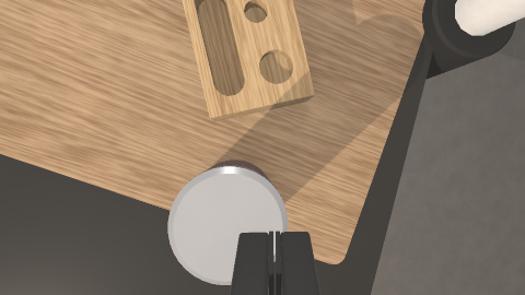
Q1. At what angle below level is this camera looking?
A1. 87 degrees

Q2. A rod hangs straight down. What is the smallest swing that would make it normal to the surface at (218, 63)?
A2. 0 degrees

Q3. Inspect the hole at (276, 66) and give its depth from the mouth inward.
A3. 11 mm

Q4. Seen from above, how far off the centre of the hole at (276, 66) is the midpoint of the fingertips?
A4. 104 mm

